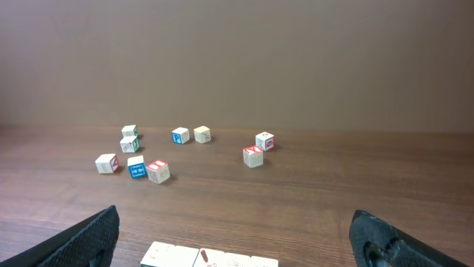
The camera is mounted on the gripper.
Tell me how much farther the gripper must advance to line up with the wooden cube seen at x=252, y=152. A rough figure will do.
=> 34 centimetres
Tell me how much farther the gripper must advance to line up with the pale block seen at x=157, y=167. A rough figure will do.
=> 30 centimetres
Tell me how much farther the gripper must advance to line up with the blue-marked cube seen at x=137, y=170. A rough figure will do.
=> 32 centimetres
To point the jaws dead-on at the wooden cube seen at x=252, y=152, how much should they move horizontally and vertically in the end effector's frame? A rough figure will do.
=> Right by 3 centimetres and down by 16 centimetres
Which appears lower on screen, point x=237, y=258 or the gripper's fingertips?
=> Point x=237, y=258
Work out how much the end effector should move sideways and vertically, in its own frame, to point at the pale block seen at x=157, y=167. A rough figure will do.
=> Left by 14 centimetres and down by 17 centimetres
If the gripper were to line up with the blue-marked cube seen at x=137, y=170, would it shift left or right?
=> Left
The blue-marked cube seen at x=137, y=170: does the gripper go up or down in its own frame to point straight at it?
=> Down
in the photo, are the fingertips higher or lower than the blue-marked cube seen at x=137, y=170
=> Lower
